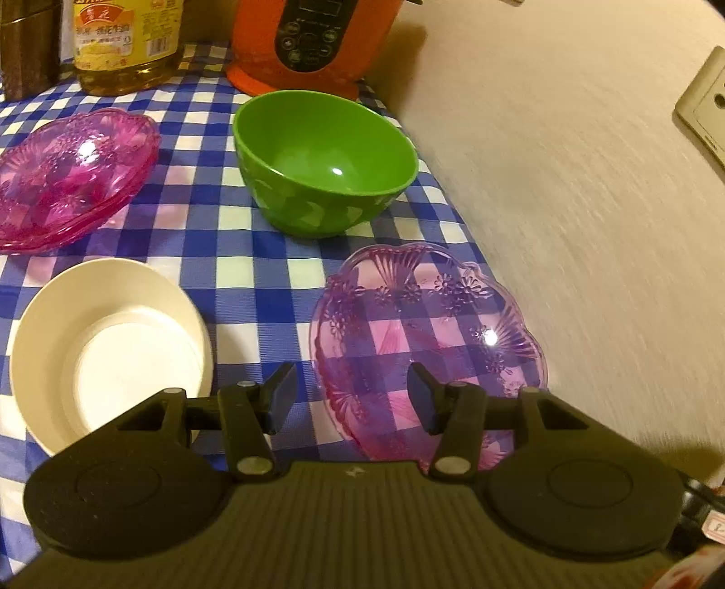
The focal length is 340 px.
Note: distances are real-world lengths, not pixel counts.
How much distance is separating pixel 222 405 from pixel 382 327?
175 mm

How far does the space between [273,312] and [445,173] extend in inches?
11.49

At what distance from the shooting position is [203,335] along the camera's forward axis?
15.0 centimetres

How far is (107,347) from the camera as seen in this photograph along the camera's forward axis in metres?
0.167

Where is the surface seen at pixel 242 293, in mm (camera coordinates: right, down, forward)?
(-78, 5, 227)

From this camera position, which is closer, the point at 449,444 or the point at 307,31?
the point at 449,444

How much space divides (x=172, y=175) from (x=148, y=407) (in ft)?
0.842

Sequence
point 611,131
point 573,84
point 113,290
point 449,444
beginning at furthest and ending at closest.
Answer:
1. point 573,84
2. point 611,131
3. point 113,290
4. point 449,444

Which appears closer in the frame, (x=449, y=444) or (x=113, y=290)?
(x=449, y=444)

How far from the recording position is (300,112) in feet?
0.918

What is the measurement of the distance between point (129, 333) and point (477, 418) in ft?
0.660

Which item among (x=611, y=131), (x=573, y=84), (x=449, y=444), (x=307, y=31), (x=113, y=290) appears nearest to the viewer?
(x=449, y=444)

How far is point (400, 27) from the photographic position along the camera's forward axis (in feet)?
1.444

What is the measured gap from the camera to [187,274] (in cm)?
22.0

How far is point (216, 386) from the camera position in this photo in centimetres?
18.6

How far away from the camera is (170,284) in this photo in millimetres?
159

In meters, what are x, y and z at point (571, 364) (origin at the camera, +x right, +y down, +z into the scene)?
(0.198, 0.071, 0.257)

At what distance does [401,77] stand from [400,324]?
41.3 centimetres

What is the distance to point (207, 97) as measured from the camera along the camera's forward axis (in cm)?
35.7

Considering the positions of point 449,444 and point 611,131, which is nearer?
point 449,444

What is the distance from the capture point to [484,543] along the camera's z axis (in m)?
0.039

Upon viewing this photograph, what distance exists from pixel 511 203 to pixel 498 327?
0.424ft

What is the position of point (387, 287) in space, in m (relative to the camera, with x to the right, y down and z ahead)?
(0.027, 0.000, 0.273)
